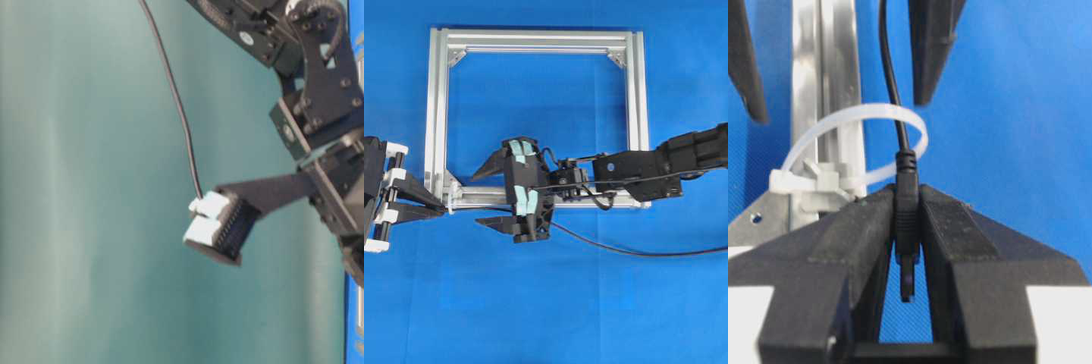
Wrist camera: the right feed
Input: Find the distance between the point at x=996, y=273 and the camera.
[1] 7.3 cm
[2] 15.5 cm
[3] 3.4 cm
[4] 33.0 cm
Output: 1
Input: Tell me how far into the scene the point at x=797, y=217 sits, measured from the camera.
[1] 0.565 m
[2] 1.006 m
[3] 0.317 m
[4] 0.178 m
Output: 4
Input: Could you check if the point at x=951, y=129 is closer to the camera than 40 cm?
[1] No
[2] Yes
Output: 2
